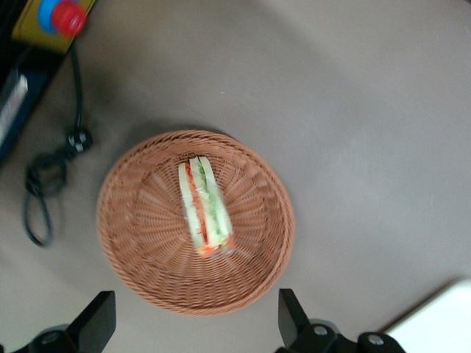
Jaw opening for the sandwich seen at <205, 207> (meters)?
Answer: Just about 0.051 m.
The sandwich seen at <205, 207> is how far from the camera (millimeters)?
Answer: Its depth is about 372 mm.
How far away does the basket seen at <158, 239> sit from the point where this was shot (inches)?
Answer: About 18.5 in from the camera.
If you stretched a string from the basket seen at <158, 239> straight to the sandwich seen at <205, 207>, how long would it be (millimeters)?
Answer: approx 147 mm
